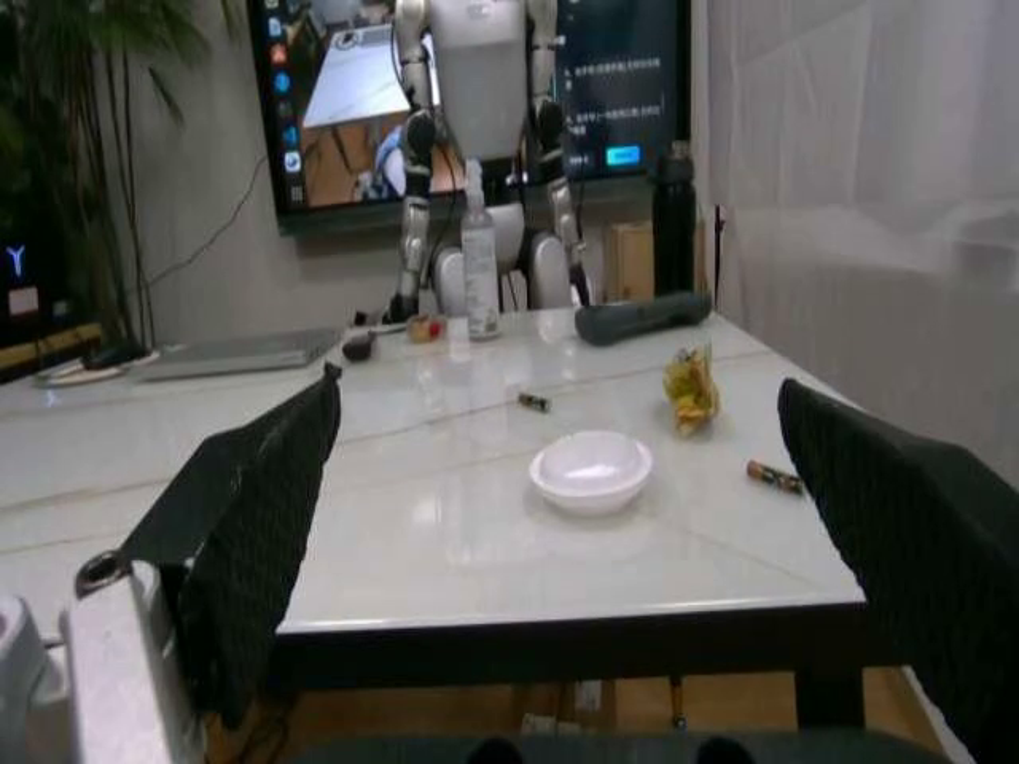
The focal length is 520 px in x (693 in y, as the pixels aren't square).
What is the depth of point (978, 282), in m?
0.991
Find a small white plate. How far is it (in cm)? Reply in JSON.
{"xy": [589, 471], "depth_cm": 41.2}
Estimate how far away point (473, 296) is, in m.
0.840
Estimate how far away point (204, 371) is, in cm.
83.6
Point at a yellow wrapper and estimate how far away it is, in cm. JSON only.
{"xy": [690, 390], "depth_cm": 49.5}
